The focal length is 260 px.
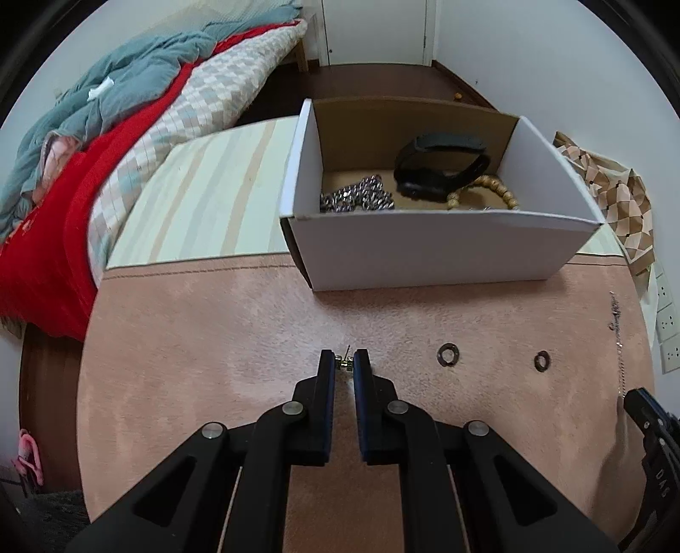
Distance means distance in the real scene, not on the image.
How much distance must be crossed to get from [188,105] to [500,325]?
54.8 cm

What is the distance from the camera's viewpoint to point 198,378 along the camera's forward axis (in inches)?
5.69

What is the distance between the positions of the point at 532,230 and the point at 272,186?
204mm

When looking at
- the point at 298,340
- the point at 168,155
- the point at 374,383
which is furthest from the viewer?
the point at 168,155

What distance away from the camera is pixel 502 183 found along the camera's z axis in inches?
7.90

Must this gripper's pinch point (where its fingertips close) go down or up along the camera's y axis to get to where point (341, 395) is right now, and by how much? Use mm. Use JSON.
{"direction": "down", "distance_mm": 25}

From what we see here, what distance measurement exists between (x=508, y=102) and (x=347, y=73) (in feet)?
3.865

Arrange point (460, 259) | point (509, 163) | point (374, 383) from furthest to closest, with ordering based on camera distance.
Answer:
point (509, 163), point (460, 259), point (374, 383)

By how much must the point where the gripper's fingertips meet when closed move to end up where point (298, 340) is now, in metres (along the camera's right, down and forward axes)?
(-0.026, -0.004, 0.023)

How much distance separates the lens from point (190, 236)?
0.198 m

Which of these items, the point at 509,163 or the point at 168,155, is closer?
the point at 509,163

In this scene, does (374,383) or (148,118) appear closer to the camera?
(374,383)

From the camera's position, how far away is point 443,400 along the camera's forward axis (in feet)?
0.432

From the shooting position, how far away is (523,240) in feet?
0.375

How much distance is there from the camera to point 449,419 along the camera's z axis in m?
0.126

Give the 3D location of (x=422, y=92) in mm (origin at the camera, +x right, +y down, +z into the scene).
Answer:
(502, -1222, 1231)

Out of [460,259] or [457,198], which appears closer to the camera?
[460,259]

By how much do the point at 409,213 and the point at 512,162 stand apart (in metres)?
0.169

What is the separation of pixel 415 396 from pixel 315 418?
7.7 cm

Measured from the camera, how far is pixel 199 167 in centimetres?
24.4

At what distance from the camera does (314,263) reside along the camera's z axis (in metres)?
0.134

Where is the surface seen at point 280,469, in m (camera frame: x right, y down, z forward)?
(-0.016, 0.047, 0.054)

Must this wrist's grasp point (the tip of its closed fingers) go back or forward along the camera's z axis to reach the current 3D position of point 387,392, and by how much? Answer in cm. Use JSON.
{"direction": "back", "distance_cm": 3.7}

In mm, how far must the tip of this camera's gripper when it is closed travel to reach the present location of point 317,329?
31

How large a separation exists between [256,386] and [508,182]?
262mm

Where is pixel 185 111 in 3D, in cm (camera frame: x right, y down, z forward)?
(-27.0, -30.7, 31.2)

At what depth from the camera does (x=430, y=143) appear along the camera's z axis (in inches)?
6.13
